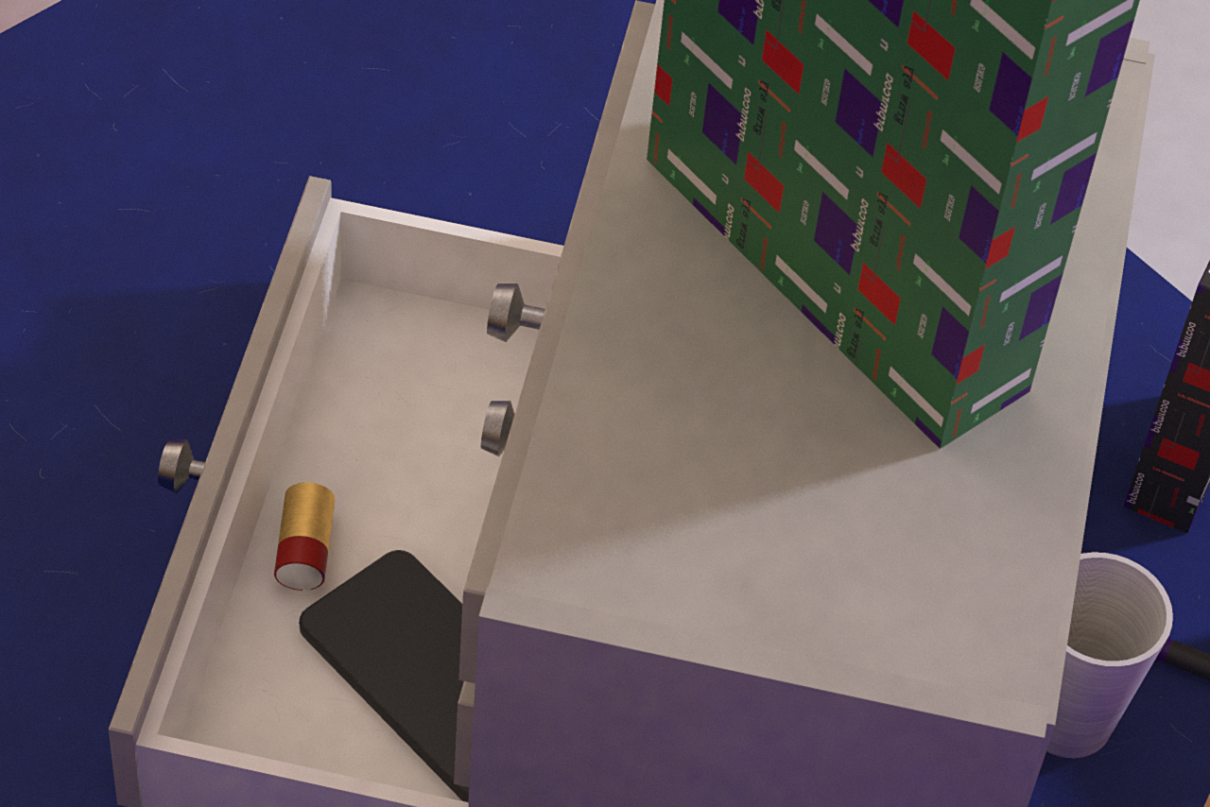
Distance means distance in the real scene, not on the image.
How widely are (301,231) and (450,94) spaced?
0.216m

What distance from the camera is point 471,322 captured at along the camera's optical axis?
68.15 inches

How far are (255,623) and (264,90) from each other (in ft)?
1.250

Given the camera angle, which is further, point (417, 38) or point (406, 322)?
point (417, 38)

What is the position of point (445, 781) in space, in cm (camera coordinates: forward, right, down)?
(155.3, -7.8, 18.5)

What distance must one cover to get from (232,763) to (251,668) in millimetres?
105

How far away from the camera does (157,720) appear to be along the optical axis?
1502 millimetres

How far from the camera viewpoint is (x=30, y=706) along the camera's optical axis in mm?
1589

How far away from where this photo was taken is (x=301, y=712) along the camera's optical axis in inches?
62.04

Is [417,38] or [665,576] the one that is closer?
[665,576]

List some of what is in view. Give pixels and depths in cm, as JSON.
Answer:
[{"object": "battery", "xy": [304, 536], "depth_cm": 160.8}]

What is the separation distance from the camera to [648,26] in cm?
150.5

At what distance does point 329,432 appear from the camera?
1681 millimetres

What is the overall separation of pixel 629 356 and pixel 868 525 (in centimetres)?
13.2

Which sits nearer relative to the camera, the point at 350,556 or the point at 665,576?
the point at 665,576

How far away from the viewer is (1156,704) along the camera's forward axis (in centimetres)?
163.1

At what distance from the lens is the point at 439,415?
1692mm

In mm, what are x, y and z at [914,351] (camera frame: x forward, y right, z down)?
(1343, 131, -22)
